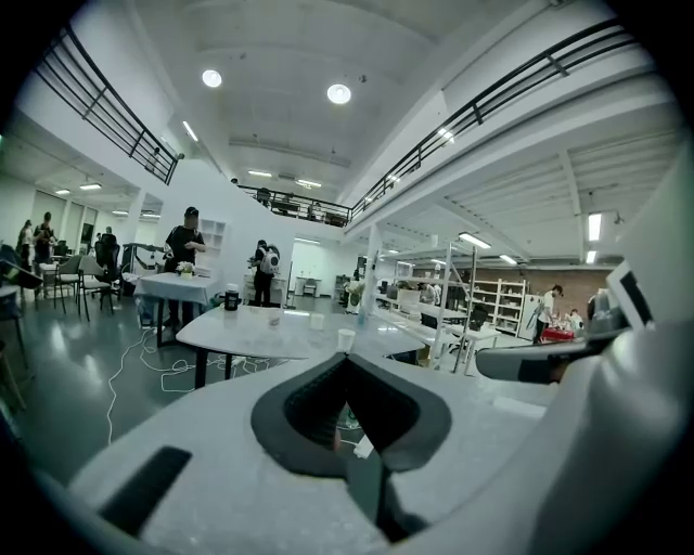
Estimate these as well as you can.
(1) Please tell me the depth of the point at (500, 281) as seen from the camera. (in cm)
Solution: Approximately 481.9 cm.
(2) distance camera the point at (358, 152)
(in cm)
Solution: Somewhere near 544.8 cm.
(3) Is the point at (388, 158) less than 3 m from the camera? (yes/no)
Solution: no
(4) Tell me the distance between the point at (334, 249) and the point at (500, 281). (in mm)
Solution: Roughly 6559 mm in a straight line.
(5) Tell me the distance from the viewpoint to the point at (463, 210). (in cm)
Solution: 267.3 cm, roughly.
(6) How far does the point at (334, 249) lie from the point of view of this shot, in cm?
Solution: I'd say 643.4 cm.
